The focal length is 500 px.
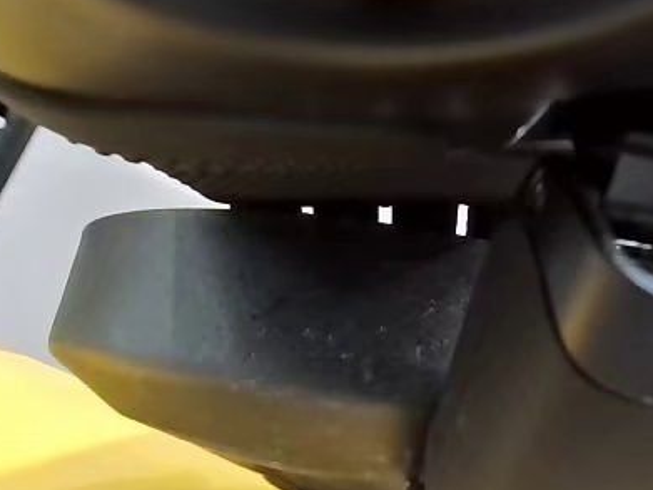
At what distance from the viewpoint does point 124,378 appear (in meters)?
0.093

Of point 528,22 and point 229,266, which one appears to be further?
point 229,266

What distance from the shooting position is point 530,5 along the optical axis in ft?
0.166

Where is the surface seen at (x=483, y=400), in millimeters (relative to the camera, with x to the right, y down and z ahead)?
(22, 22, 68)

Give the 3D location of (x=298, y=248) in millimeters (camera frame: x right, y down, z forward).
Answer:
(-5, 1, 89)

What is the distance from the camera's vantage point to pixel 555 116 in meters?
0.060

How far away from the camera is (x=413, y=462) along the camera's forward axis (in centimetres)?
8.3

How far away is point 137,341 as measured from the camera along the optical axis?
91mm

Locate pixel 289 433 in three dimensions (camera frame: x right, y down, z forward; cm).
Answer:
(-0.6, 3.3, 8.6)

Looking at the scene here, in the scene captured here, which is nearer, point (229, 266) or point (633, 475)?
point (633, 475)

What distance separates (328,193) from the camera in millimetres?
83

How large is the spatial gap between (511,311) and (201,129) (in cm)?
4.6

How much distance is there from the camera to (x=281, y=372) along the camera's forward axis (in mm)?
81

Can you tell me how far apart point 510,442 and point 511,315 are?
0.059ft

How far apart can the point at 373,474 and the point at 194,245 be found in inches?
2.07

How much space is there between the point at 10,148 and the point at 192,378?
73.5cm

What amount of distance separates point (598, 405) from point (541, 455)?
11 mm

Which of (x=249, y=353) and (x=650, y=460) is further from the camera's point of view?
(x=249, y=353)

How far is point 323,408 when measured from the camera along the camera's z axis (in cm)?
7.9

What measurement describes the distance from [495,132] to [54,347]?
90 millimetres

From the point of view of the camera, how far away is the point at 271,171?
76mm
